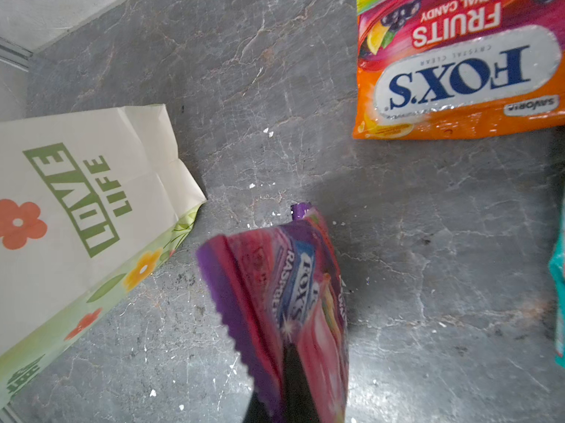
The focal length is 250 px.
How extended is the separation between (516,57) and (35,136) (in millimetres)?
303

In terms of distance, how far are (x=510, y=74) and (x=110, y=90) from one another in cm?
47.6

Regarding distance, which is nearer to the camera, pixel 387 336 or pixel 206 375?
pixel 387 336

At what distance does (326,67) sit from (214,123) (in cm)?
13.4

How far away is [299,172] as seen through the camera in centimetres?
23.1

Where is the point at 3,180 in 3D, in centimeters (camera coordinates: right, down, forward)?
(-16.5, -1.7, 14.9)

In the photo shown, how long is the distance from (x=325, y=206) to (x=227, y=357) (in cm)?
18.2

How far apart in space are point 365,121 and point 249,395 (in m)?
0.262

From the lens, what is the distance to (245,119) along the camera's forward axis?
26.2 cm

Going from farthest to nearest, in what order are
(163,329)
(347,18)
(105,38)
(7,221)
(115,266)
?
(105,38) → (163,329) → (347,18) → (115,266) → (7,221)

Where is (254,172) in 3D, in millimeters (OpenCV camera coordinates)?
(-29, -37, 255)

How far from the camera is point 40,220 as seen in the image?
0.516 feet

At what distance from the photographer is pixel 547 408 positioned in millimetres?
147

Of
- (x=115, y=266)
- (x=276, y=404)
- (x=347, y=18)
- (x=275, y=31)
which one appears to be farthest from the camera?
(x=275, y=31)

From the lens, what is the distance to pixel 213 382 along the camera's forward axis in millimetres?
270

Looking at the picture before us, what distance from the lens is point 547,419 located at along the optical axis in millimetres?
147

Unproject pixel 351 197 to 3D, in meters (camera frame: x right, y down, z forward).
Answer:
(0.058, -0.011, 0.207)

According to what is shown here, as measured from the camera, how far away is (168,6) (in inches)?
12.79

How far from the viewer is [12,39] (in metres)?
0.528

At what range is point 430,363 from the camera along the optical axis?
0.579 ft

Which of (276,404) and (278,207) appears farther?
(278,207)

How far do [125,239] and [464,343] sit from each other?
258mm

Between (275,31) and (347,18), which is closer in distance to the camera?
(347,18)
